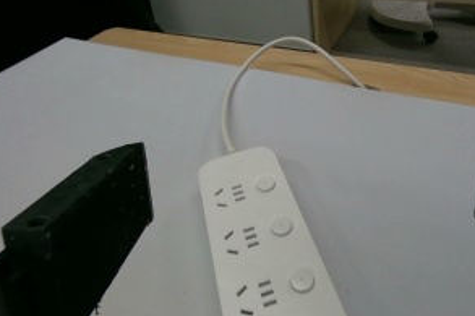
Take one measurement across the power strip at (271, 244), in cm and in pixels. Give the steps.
Physical size ≈ 6.6 cm
Edge pixels: (213, 257), (310, 237)
Size in pixels = √((310 - 213)² + (257 - 237)²) = 99 px
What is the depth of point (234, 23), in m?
1.56
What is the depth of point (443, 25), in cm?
181.9
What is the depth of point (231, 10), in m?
1.53
